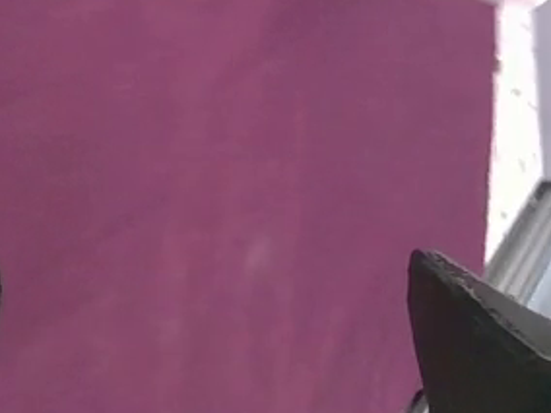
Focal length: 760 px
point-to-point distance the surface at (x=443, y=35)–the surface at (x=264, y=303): 10.8 inches.
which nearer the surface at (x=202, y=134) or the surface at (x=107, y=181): The surface at (x=107, y=181).
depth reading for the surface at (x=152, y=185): 12.7 inches.
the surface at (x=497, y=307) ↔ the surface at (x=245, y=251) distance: 10.8 inches.
